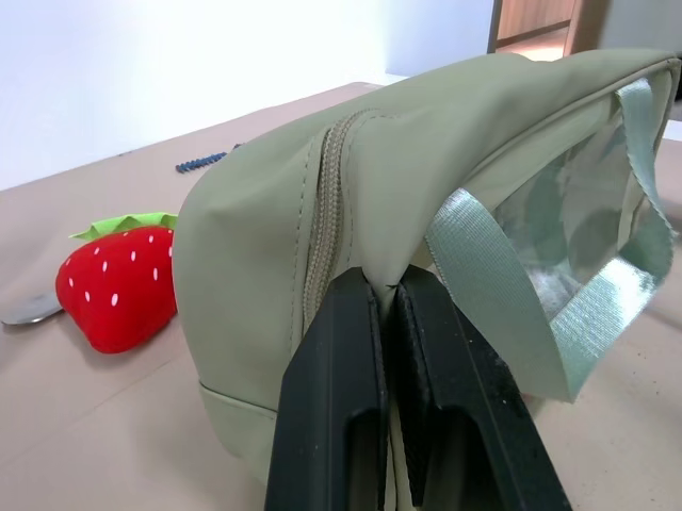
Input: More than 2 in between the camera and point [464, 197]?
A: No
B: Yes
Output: B
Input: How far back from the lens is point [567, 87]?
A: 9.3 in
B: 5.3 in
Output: B
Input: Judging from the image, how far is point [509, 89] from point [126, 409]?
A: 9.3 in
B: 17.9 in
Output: A
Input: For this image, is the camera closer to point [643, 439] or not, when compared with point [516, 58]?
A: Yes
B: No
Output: B
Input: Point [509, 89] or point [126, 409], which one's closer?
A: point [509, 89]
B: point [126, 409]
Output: A
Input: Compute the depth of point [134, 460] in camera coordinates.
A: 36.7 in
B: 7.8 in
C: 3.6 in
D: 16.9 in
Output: B
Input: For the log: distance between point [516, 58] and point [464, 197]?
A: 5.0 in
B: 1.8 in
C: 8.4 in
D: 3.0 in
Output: D
